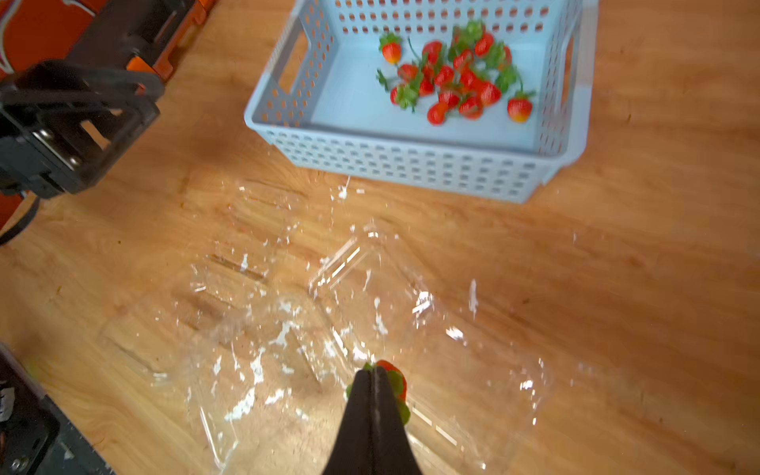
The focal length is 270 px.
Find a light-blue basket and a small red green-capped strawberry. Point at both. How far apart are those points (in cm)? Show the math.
Light-blue basket: at (389, 142), depth ≈ 22.7 cm
Small red green-capped strawberry: at (436, 114), depth ≈ 30.3 cm
Difference across the image ≈ 8.0 cm
Depth difference = 30.3 - 22.7 = 7.6 cm
Distance = sqrt(difference across the image^2 + depth difference^2) = sqrt(8.0^2 + 7.6^2) = 11.0 cm
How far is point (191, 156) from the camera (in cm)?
39.8
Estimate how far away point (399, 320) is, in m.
0.255
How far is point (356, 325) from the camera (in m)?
0.262
